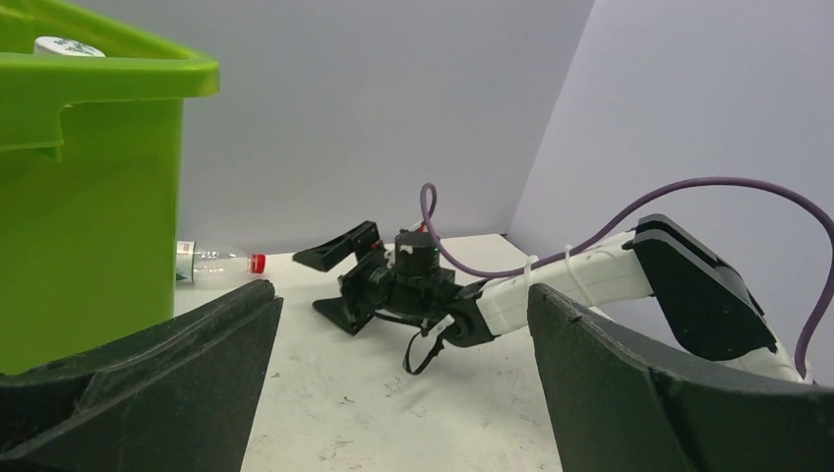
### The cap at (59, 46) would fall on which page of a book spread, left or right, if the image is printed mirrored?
Right.

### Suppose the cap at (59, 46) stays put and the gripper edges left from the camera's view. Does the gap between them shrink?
Yes.

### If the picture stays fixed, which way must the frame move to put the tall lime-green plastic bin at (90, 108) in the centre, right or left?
Left.

